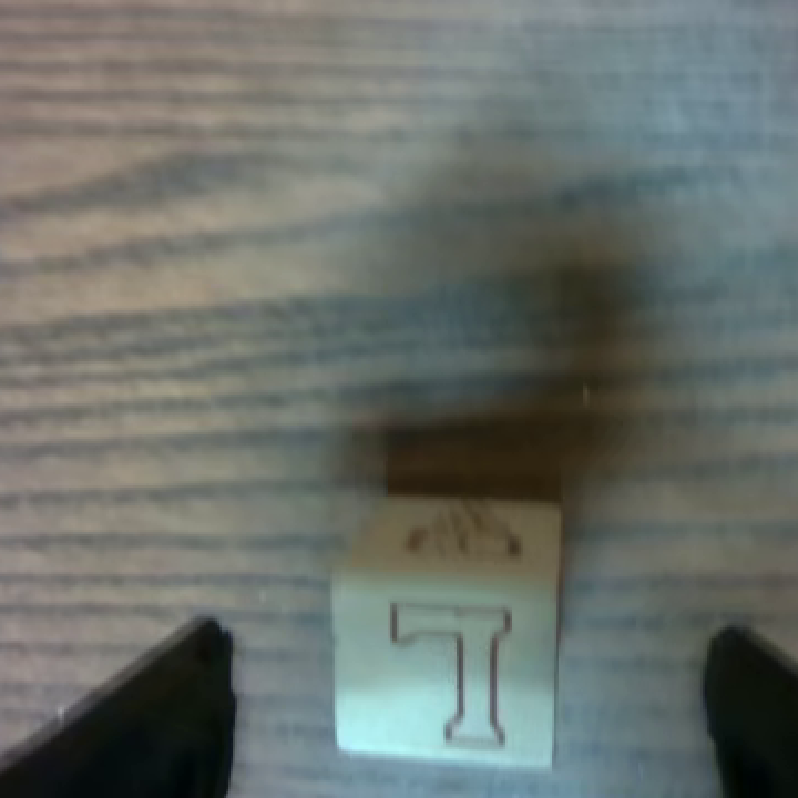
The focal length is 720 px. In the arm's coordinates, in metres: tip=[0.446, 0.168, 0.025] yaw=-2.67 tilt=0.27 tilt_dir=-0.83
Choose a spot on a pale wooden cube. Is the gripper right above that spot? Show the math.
Pale wooden cube: pixel (446, 573)
Going straight down, the gripper lands at: (486, 657)
Error right in the image: about -0.006 m
Error up in the image: about 0.011 m
Image right, in the arm's axes = (cos(yaw), sin(yaw)) = (cos(-2.67), sin(-2.67)) = (-0.891, -0.454)
Image up, in the arm's axes = (-sin(yaw), cos(yaw)) = (0.454, -0.891)
Move = error right * image right + error up * image up = -0.006 * (-0.891, -0.454) + 0.011 * (0.454, -0.891) = (0.010, -0.007) m
New position = tip + move = (0.446, 0.168) + (0.010, -0.007) = (0.456, 0.161) m
Length of the move = sqrt(0.010^2 + (-0.007)^2) = 0.012 m
Lined up (within 0.02 m)? 0.012 < 0.02, so yes
